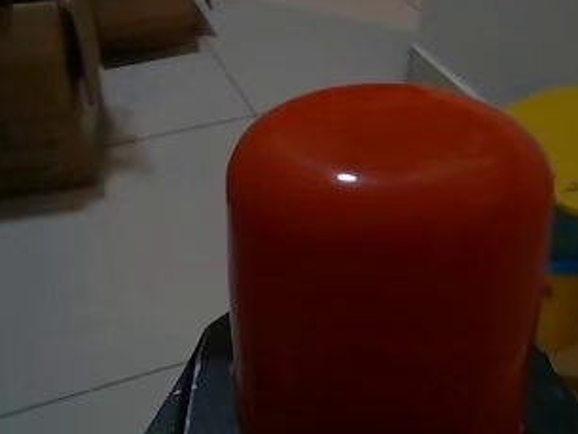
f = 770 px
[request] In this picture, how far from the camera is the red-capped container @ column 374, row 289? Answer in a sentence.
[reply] The red-capped container @ column 374, row 289 appears at a camera distance of 6.0 centimetres.
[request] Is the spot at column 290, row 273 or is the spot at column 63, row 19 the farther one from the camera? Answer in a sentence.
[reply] Of the spot at column 290, row 273 and the spot at column 63, row 19, the more distant from the viewpoint is the spot at column 63, row 19.
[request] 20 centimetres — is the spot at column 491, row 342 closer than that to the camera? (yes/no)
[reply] Yes
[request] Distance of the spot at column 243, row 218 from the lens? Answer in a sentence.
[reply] The camera sees the spot at column 243, row 218 at a depth of 6.5 centimetres.
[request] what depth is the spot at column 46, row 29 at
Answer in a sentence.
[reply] The depth of the spot at column 46, row 29 is 111.1 centimetres.
